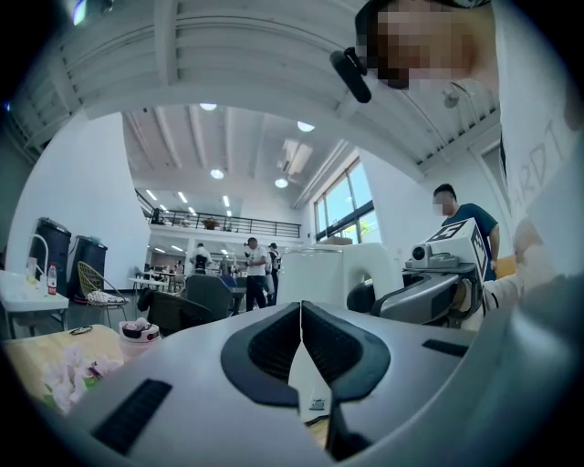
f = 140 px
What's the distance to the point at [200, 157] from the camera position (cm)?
490.0 cm from the camera.
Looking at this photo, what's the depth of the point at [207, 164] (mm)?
Roughly 5517 mm from the viewpoint.
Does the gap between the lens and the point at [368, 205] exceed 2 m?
Yes.
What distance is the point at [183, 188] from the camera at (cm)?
516.2 cm or so.
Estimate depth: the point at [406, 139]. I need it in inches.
It's 56.0 in away.
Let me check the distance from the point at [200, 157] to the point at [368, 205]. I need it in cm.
Straight line: 679.8 cm.
